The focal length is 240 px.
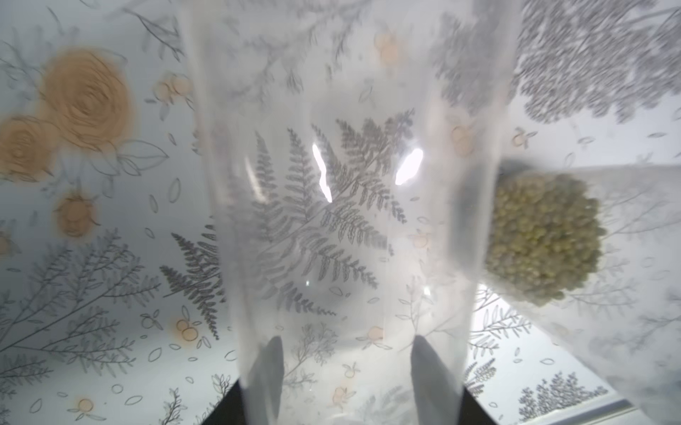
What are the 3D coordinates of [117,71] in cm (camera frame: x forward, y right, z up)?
(11.9, -11.3, 6.5)

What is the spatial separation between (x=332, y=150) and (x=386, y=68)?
4.7 cm

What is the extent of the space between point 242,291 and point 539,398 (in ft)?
0.61

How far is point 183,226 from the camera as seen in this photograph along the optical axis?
13.0 centimetres

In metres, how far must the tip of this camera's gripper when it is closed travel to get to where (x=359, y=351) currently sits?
0.05

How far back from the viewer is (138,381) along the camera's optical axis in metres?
0.14

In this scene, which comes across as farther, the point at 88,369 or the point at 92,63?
the point at 88,369

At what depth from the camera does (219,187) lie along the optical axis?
0.415 ft

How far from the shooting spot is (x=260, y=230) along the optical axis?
0.425 feet

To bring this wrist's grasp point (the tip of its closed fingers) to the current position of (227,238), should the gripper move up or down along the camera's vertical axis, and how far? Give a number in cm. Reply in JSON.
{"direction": "up", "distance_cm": 3.6}

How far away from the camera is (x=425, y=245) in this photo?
0.13m

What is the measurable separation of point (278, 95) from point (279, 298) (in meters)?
0.10

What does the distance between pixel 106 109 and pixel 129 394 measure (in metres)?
0.15

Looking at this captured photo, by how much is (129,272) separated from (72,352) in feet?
0.19

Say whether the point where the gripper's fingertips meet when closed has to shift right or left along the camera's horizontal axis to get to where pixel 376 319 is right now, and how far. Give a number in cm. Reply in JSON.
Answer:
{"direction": "right", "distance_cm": 1.8}

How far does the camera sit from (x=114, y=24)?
0.12 meters

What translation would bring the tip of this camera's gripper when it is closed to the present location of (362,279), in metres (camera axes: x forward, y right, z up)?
(0.037, 0.010, 0.015)

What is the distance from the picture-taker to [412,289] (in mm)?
134

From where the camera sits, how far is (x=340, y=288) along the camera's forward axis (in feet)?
0.43

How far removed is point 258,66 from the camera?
0.12 m

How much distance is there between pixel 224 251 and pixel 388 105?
114mm

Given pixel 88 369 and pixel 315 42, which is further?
pixel 88 369

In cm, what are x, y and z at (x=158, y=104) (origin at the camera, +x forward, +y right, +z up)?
(12.1, -9.4, 5.1)

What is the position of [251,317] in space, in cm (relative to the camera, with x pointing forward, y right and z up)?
(13.6, -5.3, -5.7)
